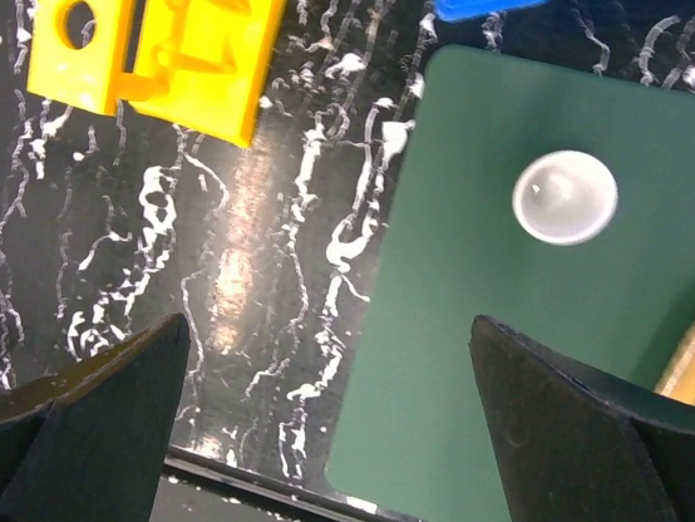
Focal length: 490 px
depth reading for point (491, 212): 0.284 m
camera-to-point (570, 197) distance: 0.240 m
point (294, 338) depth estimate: 0.326 m
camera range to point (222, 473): 0.363 m
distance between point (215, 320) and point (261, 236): 0.069 m
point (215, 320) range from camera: 0.333 m
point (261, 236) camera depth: 0.314 m
